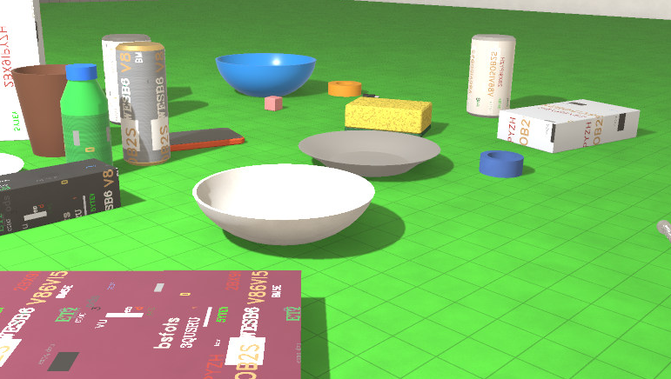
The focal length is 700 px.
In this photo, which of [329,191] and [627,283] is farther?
[329,191]

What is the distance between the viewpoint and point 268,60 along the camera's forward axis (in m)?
1.313

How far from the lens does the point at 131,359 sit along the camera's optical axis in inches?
14.23

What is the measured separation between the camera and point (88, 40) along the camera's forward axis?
2036mm

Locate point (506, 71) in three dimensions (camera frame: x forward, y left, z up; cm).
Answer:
(105.7, -26.0, 17.9)

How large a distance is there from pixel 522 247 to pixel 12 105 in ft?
2.143

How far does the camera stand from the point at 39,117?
79.6 cm

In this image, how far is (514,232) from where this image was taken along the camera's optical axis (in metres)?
0.611

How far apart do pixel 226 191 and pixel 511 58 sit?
594 mm

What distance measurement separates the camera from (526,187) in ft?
2.423

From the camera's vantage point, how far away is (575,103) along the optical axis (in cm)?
99.3

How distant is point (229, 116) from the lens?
1.057 metres

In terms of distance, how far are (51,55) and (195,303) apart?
1.473 m

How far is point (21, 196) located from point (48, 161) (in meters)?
0.228

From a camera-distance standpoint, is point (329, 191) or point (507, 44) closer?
point (329, 191)

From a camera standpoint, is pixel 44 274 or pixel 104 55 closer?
pixel 44 274

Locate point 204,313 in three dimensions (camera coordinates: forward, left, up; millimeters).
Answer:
(410, 77, -73)
